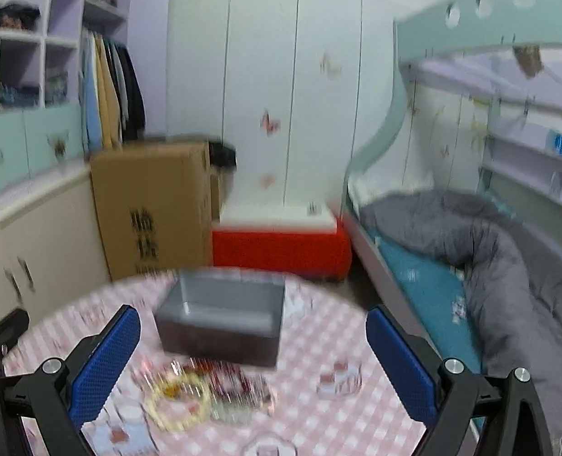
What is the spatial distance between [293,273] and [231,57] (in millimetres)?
1279

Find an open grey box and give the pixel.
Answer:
(222, 319)

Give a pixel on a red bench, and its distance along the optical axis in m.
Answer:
(281, 247), 1.473 m

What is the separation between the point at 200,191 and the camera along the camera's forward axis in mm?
1072

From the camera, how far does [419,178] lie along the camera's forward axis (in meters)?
1.721

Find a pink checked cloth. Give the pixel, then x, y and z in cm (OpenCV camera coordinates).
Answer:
(326,438), at (5.1, 20.6, 21.9)

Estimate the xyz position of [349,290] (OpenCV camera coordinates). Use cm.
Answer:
(40.6, 36.1, 158.8)

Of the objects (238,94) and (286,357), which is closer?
(286,357)

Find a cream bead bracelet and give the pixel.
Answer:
(177, 402)

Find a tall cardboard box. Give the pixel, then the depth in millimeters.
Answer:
[154,210], 982 millimeters

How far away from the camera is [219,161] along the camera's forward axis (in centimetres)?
137.3

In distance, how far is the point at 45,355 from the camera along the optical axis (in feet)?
0.797

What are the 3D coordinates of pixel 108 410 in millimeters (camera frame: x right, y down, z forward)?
(-177, 196, 209)

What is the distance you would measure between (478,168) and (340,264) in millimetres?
1340

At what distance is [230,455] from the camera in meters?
0.195

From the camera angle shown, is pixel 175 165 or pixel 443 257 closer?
pixel 175 165

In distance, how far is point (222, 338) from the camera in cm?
27.8

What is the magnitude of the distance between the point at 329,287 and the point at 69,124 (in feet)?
5.141

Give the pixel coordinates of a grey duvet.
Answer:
(504, 278)

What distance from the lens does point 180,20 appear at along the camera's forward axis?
1230 mm

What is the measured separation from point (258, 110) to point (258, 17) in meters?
0.579

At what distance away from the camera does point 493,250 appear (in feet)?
2.666
